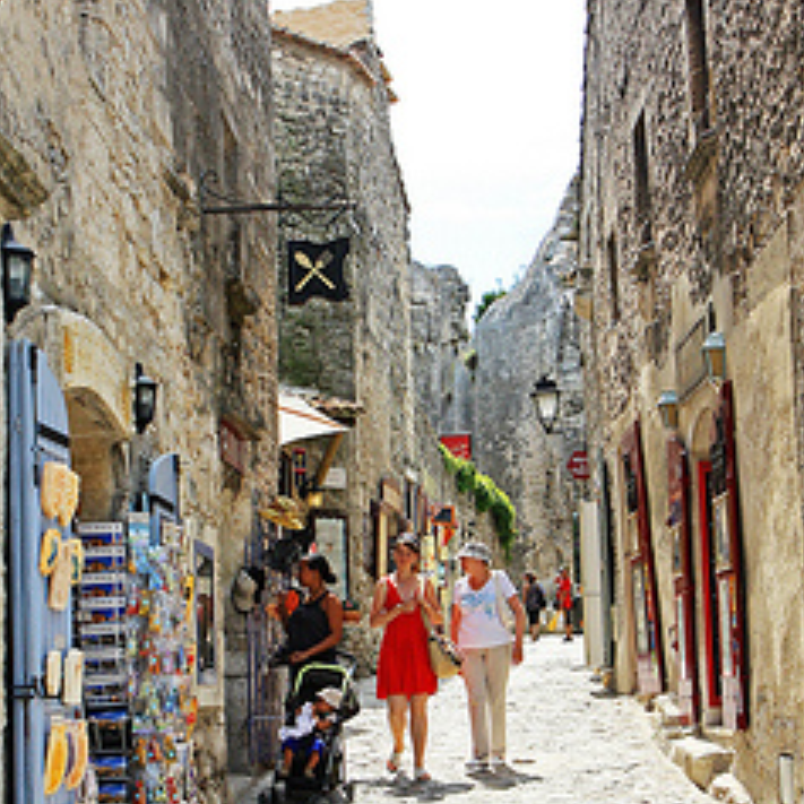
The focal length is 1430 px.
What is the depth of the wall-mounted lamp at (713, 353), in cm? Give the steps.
Opposite edges: (713, 328), (714, 385)
True span ≈ 30.7 cm
Span in the image = √((714 - 713)² + (385 - 328)²) = 57 px
Depth = focal length · true span / span in the image = 1430 · 30.7 / 57 = 770.2 cm
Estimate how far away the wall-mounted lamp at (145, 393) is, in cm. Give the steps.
Opposite edges: (141, 363), (138, 433)
True span ≈ 30.2 cm
Span in the image = √((141 - 138)² + (433 - 363)²) = 70 px
Depth = focal length · true span / span in the image = 1430 · 30.2 / 70 = 616.9 cm
